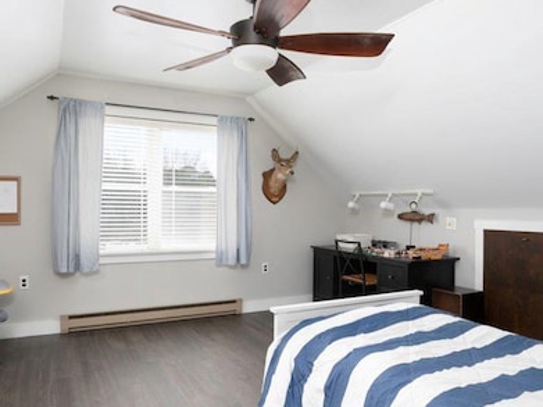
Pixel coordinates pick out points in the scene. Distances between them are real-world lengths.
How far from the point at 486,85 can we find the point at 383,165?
166cm

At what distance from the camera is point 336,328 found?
2187mm

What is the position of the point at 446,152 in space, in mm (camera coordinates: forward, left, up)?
(3527, -1450, 423)

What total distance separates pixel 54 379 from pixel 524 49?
3639 millimetres

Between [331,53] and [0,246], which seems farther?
[0,246]

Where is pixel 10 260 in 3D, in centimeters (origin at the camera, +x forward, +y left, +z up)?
(380, 238, -52)

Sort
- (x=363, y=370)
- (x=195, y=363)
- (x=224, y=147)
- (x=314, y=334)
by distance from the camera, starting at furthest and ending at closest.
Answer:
(x=224, y=147) → (x=195, y=363) → (x=314, y=334) → (x=363, y=370)

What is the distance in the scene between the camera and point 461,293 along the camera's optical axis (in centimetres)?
377

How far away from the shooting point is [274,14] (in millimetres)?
1903

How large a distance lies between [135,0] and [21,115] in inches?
78.4

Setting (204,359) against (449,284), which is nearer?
(204,359)

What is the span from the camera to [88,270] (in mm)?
3983

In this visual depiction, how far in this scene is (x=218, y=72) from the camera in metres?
3.96

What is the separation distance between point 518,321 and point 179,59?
144 inches

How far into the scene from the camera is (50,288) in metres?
3.94

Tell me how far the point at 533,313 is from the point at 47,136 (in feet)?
15.0

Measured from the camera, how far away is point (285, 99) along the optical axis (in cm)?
432

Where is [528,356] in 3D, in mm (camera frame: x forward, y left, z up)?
(1915, -1165, -695)

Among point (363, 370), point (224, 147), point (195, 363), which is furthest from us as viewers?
point (224, 147)

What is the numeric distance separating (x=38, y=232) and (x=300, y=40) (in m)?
3.10

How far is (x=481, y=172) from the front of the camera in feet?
11.5

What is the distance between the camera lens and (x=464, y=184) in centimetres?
376
